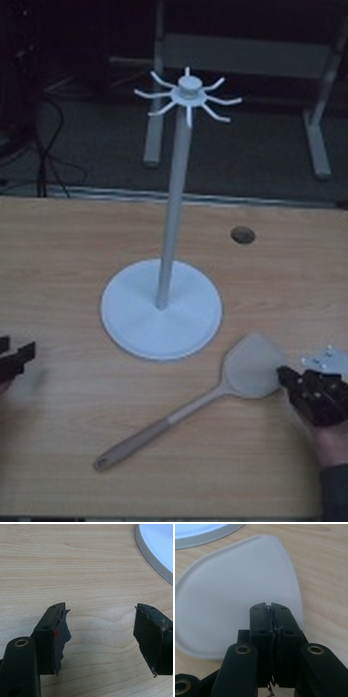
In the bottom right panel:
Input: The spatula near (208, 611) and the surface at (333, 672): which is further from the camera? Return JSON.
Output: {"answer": "spatula near (208, 611)"}
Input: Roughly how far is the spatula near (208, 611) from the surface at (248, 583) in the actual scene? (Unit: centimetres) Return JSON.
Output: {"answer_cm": 3.8}
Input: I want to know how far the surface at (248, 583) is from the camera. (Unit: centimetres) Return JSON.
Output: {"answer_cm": 14.9}
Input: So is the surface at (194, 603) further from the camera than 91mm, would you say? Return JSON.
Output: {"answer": true}
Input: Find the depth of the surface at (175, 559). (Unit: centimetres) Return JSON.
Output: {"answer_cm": 18.1}
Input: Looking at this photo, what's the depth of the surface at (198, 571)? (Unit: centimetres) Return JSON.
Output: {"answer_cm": 15.8}
